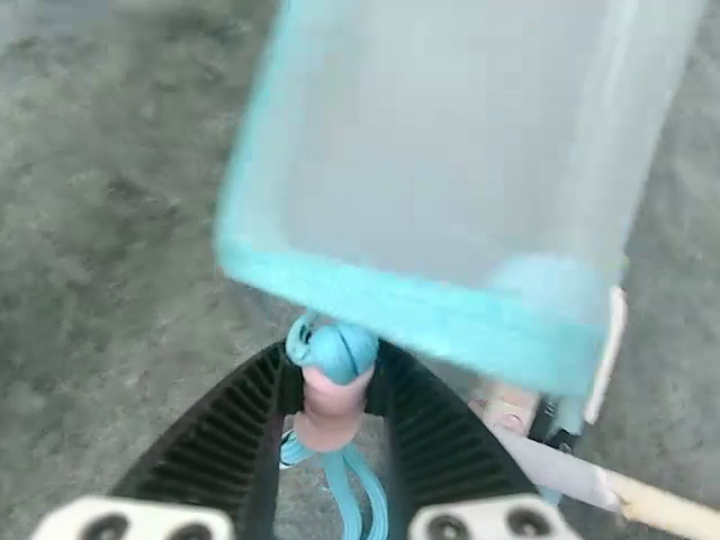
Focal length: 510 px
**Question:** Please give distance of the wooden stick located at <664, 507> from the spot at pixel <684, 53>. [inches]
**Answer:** Roughly 6.3 in in a straight line.

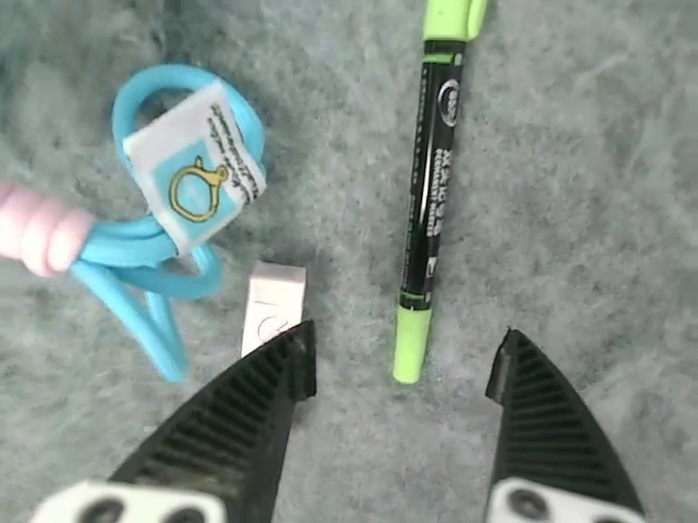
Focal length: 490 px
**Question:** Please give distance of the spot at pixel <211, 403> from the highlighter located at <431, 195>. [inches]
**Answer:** Roughly 3.1 in in a straight line.

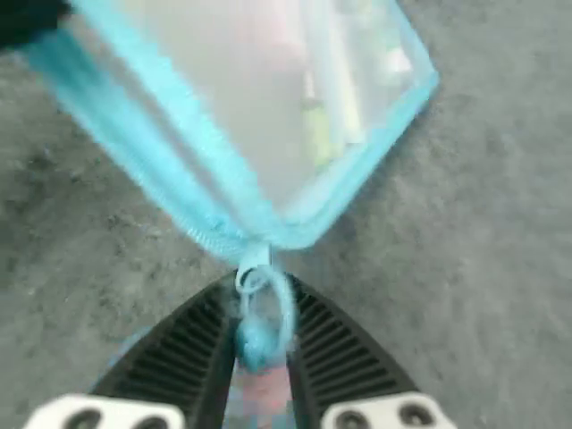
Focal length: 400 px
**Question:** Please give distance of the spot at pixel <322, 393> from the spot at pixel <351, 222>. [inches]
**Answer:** Roughly 6.3 in in a straight line.

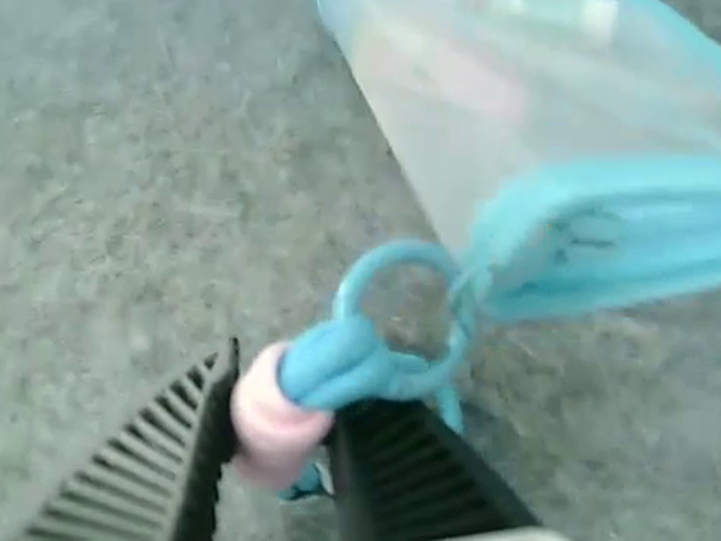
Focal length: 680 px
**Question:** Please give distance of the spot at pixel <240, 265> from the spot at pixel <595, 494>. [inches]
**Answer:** Roughly 4.7 in in a straight line.

